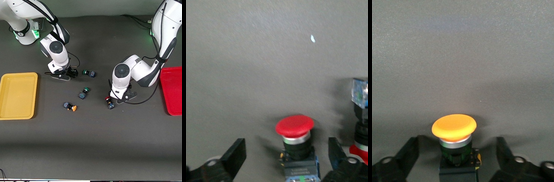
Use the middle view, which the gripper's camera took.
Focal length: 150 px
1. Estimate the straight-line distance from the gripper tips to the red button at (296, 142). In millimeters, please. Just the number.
25
